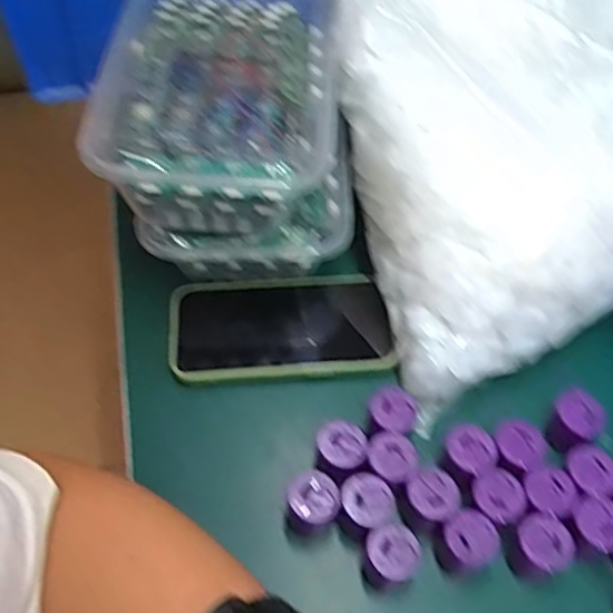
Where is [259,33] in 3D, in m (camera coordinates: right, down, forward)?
(-0.033, -0.190, 0.473)

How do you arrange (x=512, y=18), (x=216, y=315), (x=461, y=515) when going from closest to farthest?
(x=461, y=515), (x=512, y=18), (x=216, y=315)

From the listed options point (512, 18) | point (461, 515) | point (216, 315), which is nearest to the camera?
point (461, 515)

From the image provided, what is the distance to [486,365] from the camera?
0.428 metres

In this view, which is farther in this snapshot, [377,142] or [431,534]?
[377,142]

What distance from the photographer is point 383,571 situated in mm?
352

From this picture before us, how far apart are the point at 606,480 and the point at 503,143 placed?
21.1 centimetres

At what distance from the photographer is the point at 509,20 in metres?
0.408

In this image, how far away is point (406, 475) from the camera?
383 mm

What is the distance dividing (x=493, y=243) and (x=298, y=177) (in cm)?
12.4

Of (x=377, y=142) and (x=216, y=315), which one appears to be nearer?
(x=377, y=142)

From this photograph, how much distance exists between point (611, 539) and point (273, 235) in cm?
27.1

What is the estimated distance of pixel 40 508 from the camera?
0.313m

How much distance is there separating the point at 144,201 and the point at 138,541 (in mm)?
198

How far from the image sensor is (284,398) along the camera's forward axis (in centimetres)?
45.0

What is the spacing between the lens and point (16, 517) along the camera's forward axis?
0.975ft

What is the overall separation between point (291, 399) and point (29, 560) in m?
0.199

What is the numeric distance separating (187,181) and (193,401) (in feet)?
0.489

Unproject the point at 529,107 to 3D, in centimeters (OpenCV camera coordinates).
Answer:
(14.0, -12.4, 42.4)

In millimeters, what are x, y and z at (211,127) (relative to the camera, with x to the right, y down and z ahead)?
(-56, -106, 401)

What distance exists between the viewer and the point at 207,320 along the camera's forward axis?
50.3 centimetres

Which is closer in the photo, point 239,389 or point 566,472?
point 566,472

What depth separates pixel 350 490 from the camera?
14.71 inches
